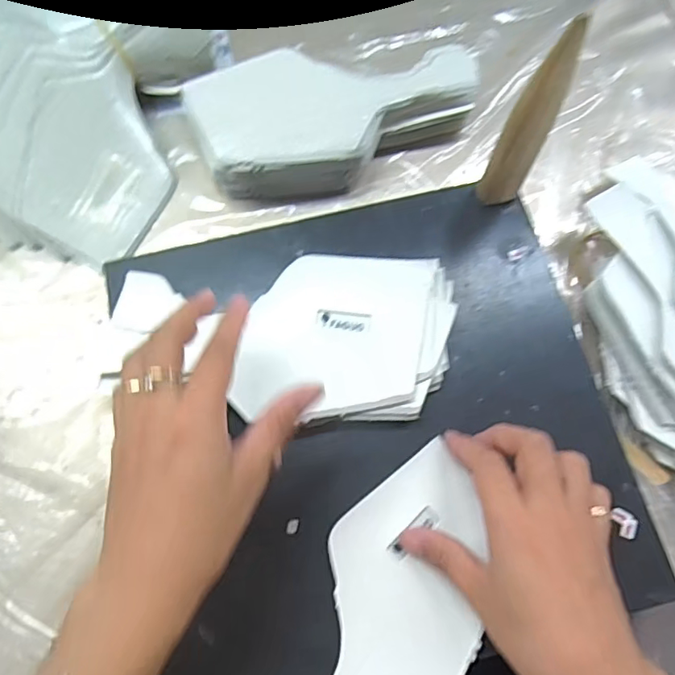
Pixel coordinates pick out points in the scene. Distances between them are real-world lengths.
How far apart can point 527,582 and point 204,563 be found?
153mm

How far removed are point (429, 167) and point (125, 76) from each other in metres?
0.243

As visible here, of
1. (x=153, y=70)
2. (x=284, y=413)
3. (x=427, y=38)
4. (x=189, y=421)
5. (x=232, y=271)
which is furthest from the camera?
(x=427, y=38)

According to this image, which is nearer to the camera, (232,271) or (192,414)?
(192,414)

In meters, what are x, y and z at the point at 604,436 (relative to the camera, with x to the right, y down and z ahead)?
(0.171, 0.063, 0.348)

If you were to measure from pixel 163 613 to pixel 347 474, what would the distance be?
13.6 centimetres

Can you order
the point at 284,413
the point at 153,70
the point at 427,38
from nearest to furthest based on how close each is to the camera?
the point at 284,413
the point at 153,70
the point at 427,38

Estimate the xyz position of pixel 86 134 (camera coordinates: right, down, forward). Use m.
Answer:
(-0.182, -0.147, 0.395)

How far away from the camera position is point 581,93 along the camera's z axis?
1.493 ft

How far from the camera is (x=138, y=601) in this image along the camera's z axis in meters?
0.230

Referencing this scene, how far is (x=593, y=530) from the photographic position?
0.291 meters

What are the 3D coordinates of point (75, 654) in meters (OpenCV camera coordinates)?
(-0.110, 0.133, 0.229)

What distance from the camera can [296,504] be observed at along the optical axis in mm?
331

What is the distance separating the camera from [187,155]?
43.4 cm

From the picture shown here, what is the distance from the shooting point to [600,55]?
1.520 feet

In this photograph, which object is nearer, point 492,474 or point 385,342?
point 492,474

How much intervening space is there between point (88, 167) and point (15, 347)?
0.139 metres

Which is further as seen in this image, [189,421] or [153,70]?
[153,70]

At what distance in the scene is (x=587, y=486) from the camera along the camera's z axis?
0.301 meters

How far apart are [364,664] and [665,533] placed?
0.692ft

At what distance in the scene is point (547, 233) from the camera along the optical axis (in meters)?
0.417

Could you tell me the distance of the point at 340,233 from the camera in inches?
15.49

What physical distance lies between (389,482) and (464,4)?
1.372 ft
